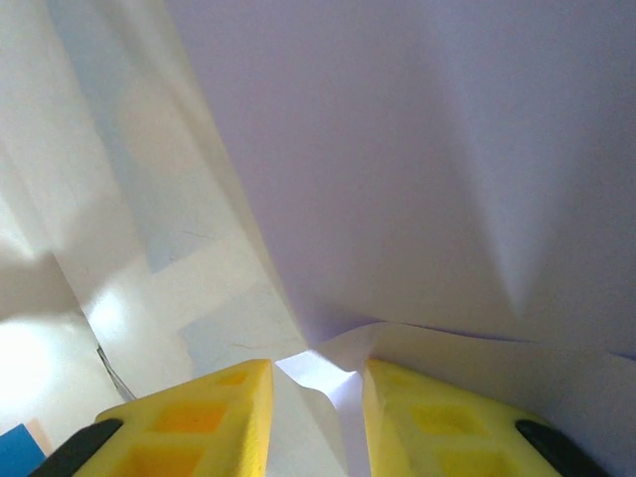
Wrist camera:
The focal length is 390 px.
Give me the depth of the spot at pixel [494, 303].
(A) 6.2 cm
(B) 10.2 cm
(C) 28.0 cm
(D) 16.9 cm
A
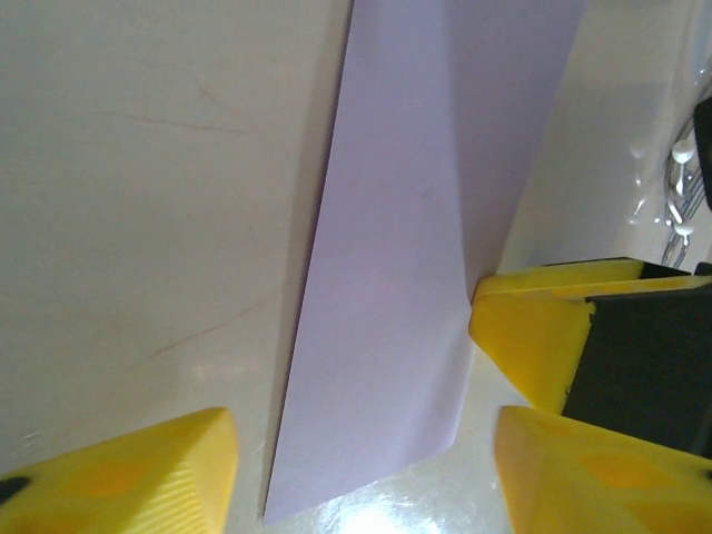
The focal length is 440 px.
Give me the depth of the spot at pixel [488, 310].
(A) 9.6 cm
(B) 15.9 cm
B
